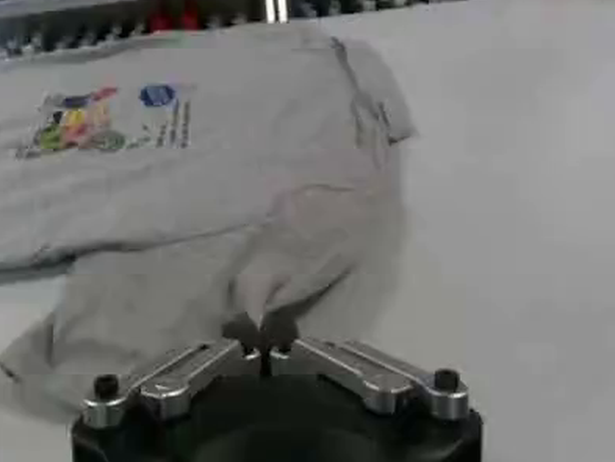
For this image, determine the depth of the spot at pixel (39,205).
345 millimetres
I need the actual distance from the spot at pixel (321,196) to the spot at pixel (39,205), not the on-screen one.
197 millimetres
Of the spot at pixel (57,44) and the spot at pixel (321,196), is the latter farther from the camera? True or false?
false
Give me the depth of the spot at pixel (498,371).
236 millimetres
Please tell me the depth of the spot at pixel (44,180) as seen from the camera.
372 millimetres
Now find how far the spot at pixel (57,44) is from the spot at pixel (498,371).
1504 millimetres
